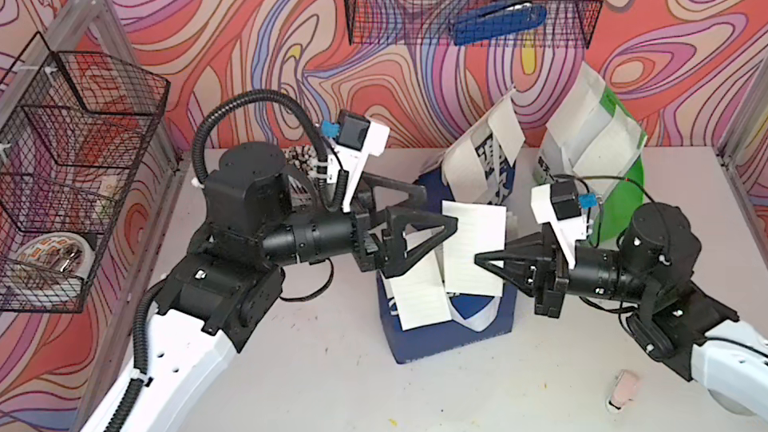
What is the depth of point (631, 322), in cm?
62.3
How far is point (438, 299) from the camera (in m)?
0.80
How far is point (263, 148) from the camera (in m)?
0.52
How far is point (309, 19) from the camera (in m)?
1.03
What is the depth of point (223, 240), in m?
0.52
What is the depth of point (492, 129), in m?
0.96
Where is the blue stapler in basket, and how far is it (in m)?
(516, 10), 0.902 m
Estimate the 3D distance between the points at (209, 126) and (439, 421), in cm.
60.0
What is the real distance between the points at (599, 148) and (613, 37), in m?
0.24
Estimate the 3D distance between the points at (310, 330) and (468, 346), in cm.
26.4
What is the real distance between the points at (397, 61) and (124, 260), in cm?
63.2
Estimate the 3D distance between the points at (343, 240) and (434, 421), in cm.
43.3
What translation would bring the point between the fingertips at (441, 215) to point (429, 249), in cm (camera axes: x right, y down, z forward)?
-1.3, 3.2, -5.3
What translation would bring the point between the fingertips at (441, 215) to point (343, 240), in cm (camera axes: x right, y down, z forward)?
-9.6, 2.4, -4.8
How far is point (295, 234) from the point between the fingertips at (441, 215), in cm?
15.3
